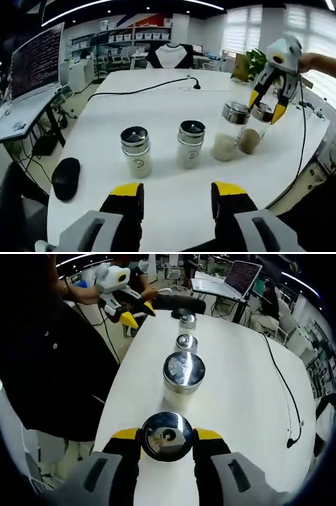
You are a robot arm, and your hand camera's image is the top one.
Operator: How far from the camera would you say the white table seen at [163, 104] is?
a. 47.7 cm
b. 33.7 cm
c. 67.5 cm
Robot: a. 47.7 cm
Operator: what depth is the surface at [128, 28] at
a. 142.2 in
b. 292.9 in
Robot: a. 142.2 in
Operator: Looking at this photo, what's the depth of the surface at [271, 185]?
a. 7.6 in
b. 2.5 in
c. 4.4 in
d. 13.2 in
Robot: a. 7.6 in
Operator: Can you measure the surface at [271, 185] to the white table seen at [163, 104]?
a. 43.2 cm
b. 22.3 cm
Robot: a. 43.2 cm
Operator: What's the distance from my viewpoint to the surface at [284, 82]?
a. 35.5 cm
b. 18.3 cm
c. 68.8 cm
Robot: b. 18.3 cm
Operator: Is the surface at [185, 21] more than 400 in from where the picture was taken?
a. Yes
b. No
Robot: b. No
